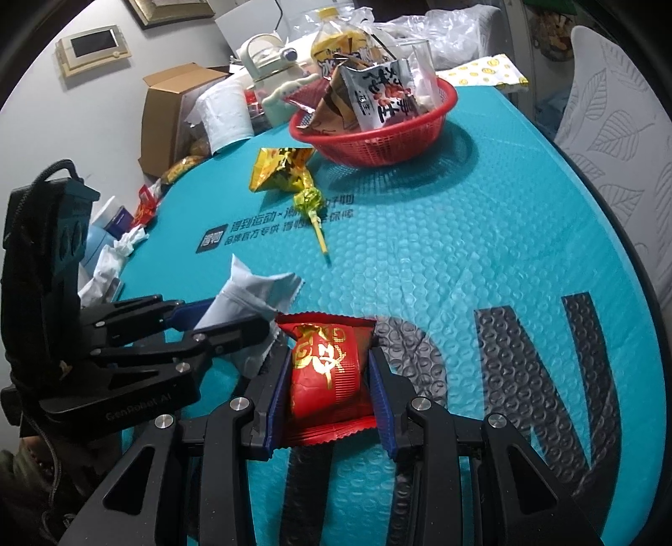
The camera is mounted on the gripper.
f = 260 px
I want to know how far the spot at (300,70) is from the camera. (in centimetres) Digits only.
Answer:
30.9
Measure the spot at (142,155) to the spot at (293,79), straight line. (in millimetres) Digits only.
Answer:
410
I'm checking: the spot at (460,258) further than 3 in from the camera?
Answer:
Yes.
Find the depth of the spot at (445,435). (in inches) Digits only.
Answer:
2.4
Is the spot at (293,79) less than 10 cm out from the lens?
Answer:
No.
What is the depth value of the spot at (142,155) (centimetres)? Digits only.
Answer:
43.6
